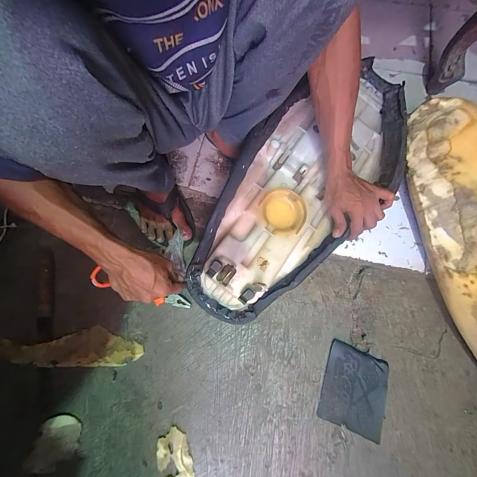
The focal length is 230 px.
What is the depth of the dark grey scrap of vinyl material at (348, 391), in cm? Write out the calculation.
Edges: (334, 339), (378, 443)
Physical span ≈ 23.7 cm
Span in the image = √((378 − 334)² + (443 − 339)²) = 113 px
Distance = focal length × physical span ÷ span in the image = 230 × 23.7 ÷ 113 = 48.2 cm
